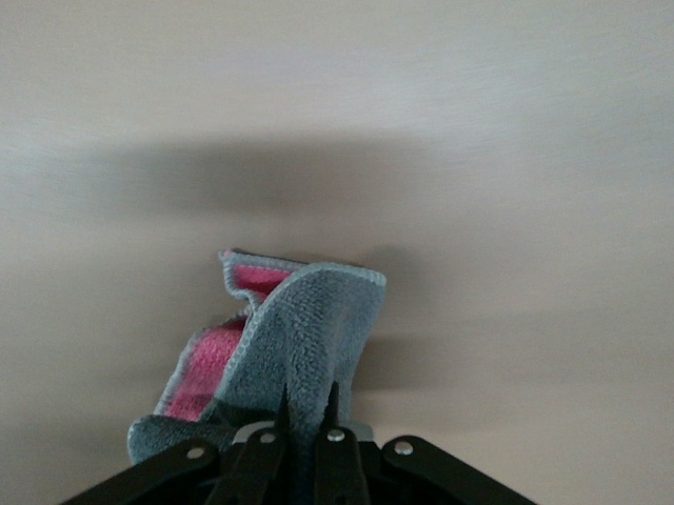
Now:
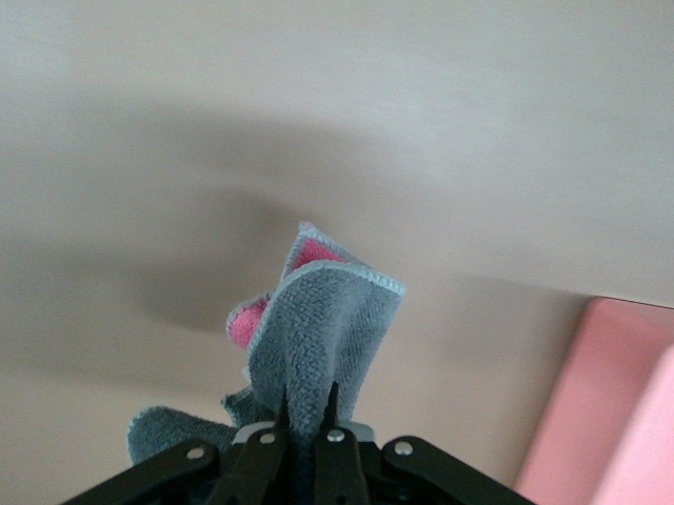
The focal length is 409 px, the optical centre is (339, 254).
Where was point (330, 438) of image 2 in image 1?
on the gripper
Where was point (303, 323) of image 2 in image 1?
moved
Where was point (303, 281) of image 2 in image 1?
moved
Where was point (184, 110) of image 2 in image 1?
[140, 189]
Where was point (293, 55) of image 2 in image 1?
[308, 24]
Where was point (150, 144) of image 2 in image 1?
[99, 264]
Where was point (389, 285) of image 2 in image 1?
moved
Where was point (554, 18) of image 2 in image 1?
out of view
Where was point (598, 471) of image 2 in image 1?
out of view
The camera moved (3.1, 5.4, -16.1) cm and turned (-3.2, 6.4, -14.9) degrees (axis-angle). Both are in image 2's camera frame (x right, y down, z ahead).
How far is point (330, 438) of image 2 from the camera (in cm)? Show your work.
Same point in image 1: it moves with the camera, so can't triangulate
Depth by eye ~ 11.6 cm
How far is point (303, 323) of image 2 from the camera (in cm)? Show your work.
Same point in image 1: it moved, so can't triangulate
Depth by eye ~ 13.7 cm
